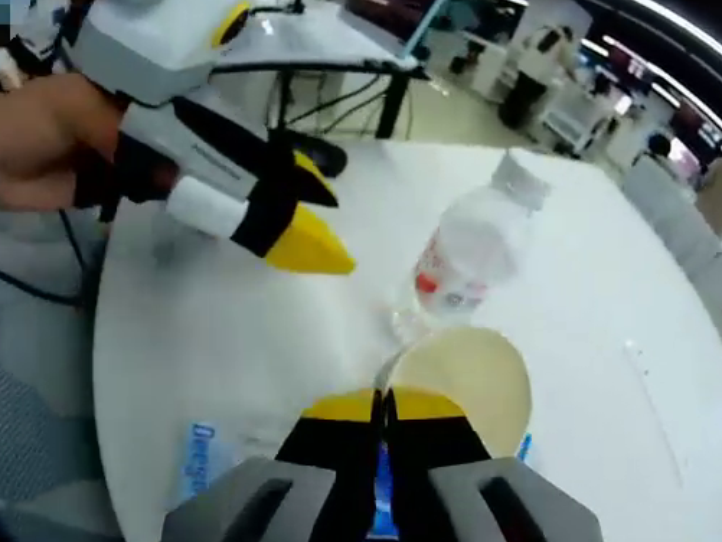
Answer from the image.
### Estimate the distance from the camera to the point at x=368, y=412.
(A) 3 in
(B) 2 in
(A)

### Am I right that the point at x=507, y=26 is closer to the camera than the point at x=562, y=33, or not?
(A) Yes
(B) No
(B)

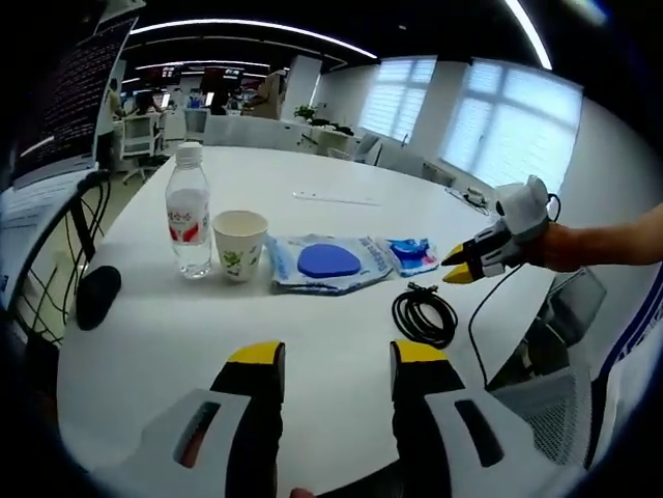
### Estimate the distance from the camera to the point at x=207, y=87.
(A) 39 in
(B) 82 in
(C) 57 in
(B)

### Am I right that the point at x=483, y=197 is closer to the camera than the point at x=238, y=223, or not?
(A) No
(B) Yes
(A)

